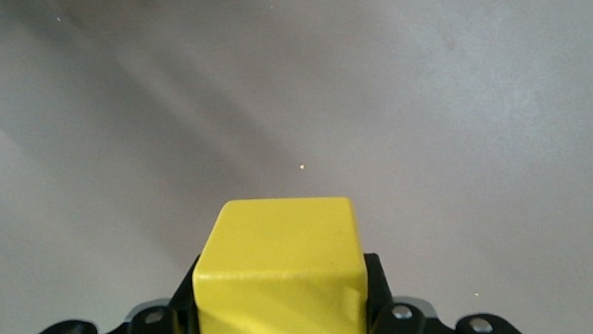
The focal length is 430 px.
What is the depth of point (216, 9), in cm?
44.5
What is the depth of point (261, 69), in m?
0.454
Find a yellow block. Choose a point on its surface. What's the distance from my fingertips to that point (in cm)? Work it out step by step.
Where the fingertips would meet: at (288, 273), depth ≈ 16.4 cm
Yellow block: at (281, 277), depth ≈ 11.7 cm
Forward = object depth - fingertip depth = 11.7 - 16.4 = -4.7 cm
Right of the fingertips ≈ 0.1 cm
Down from the fingertips ≈ -1.6 cm
Total distance = sqrt(forward^2 + right^2 + down^2) = sqrt((-4.7)^2 + 0.1^2 + (-1.6)^2) = 5.0 cm
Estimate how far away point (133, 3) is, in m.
0.455
